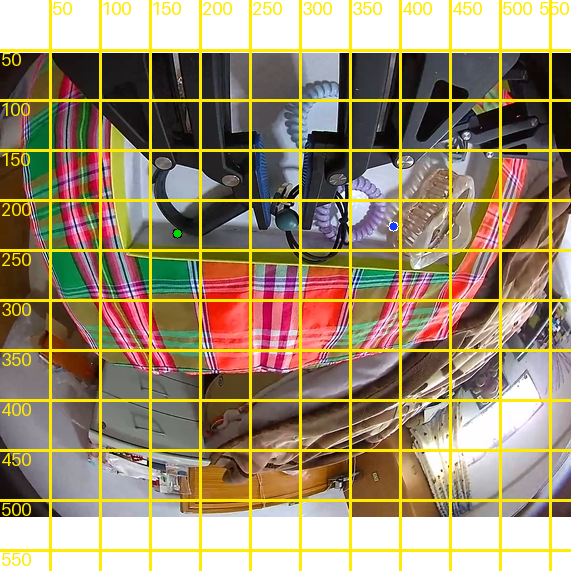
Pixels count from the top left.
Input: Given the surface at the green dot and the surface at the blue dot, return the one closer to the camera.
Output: The surface at the green dot.
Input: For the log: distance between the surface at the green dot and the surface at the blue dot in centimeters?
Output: Around 15.9 cm.
